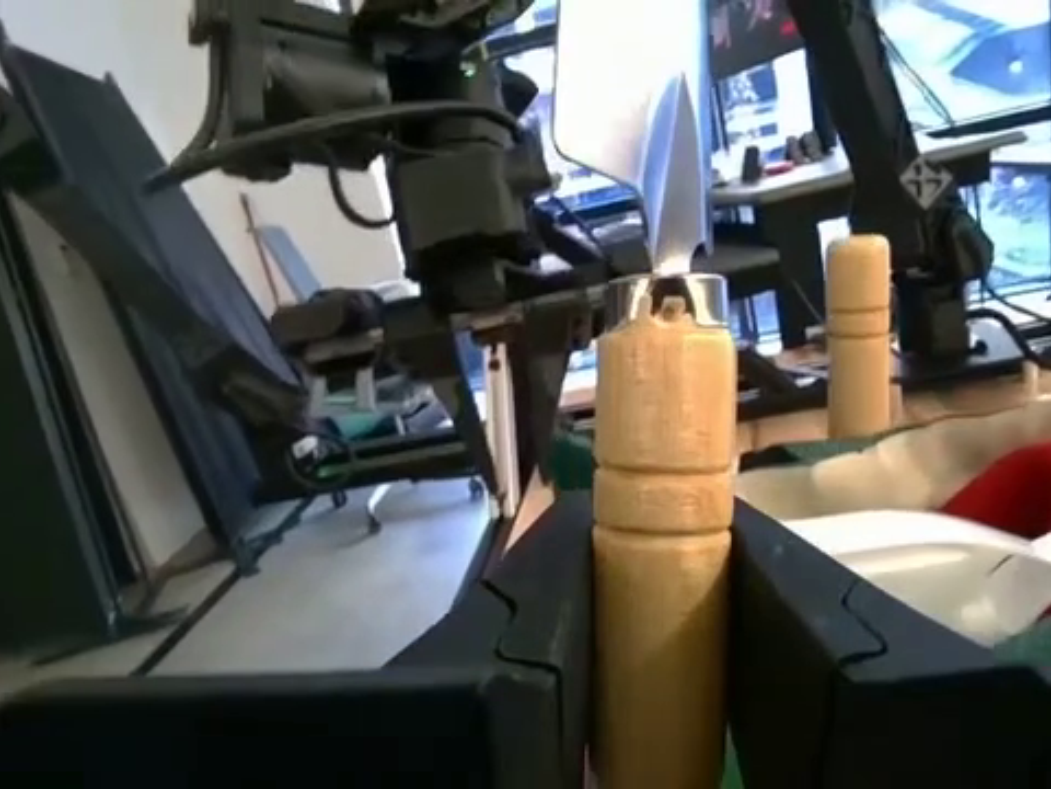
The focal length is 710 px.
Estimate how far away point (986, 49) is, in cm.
318.8
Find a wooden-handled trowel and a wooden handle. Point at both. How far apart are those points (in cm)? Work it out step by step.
Wooden-handled trowel: pixel (660, 439), depth ≈ 8.4 cm
Wooden handle: pixel (857, 329), depth ≈ 20.2 cm
Gap across the image ≈ 7.2 cm
Depth gap = 20.2 - 8.4 = 11.8 cm
Distance = √(gap across the image² + depth gap²) = √(7.2² + 11.8²) = 13.8 cm
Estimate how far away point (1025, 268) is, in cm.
282.3
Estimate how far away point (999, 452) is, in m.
0.202
